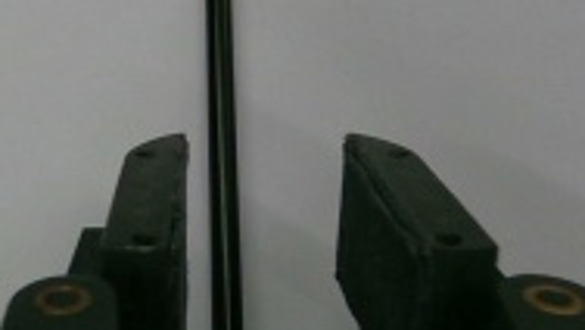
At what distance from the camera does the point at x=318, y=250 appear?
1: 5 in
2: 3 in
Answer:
1
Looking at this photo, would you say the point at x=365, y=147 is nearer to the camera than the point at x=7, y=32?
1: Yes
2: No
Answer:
1
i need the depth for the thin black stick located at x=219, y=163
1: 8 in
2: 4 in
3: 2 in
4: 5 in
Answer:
4
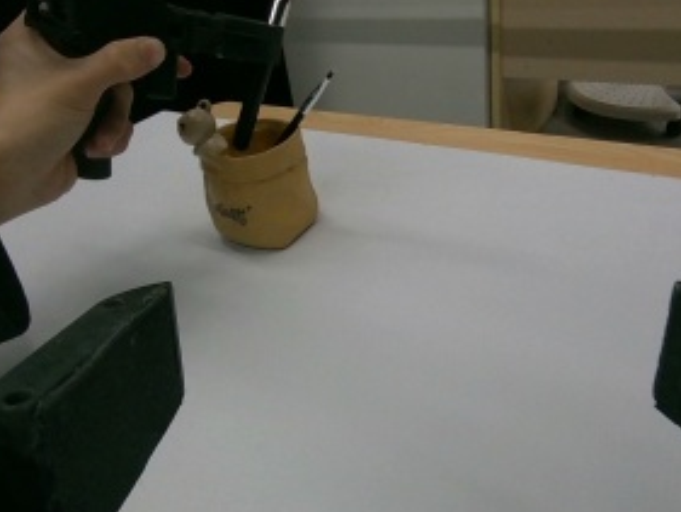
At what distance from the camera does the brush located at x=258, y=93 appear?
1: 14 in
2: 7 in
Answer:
1
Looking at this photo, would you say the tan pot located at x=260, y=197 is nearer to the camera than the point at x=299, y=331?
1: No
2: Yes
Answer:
1
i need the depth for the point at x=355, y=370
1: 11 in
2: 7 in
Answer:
1
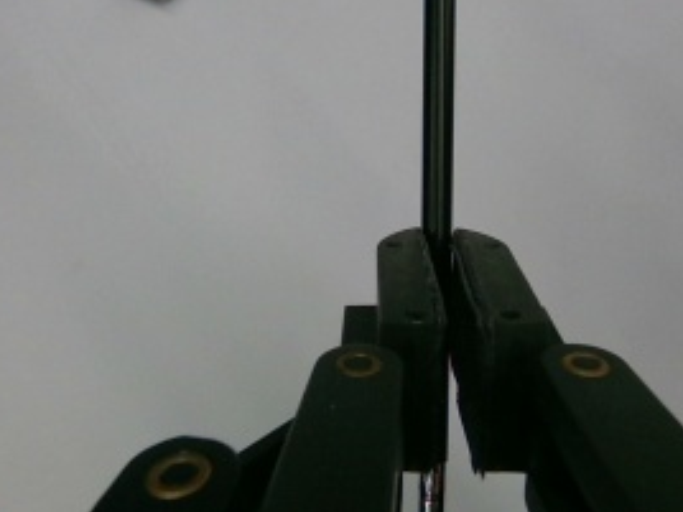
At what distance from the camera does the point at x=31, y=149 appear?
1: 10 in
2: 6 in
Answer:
1
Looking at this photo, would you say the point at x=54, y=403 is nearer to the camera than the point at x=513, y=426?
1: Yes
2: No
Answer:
2
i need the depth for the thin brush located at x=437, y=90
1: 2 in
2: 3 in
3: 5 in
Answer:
2
